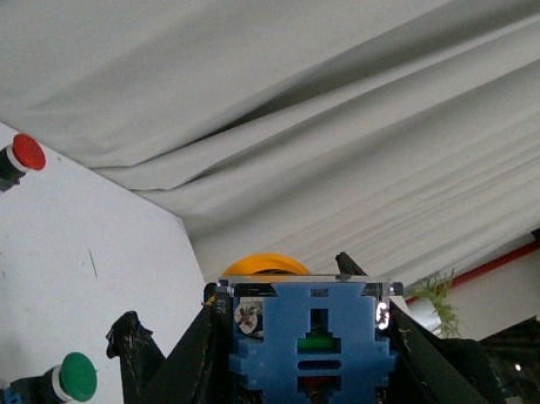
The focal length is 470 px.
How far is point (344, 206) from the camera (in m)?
0.996
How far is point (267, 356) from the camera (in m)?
0.082
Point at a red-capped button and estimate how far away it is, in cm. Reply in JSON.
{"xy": [31, 155], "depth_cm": 43.6}
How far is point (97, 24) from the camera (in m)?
0.434
